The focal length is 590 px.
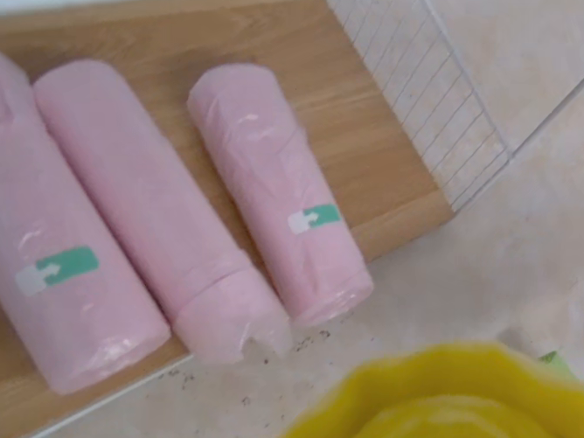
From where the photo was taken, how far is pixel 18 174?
0.271 metres

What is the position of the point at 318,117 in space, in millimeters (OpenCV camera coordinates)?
(22, -59, 401)

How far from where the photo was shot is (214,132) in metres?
0.333

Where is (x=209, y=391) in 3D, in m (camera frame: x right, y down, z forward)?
(-0.039, 0.084, 0.311)

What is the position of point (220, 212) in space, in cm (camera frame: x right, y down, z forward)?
(-3.4, -0.1, 34.3)

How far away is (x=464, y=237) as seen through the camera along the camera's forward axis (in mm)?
415

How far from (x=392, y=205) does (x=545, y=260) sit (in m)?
0.144

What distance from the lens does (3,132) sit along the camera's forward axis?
0.909 ft

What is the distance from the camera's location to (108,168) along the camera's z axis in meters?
0.290

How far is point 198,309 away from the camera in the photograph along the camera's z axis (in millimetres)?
270

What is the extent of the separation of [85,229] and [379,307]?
17.1 cm

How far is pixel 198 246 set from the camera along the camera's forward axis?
0.281 metres

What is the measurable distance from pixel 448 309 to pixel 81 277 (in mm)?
223

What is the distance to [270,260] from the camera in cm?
31.8

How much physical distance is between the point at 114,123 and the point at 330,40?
18.5 centimetres

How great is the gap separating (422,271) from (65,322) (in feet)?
0.719

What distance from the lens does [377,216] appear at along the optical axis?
383 millimetres
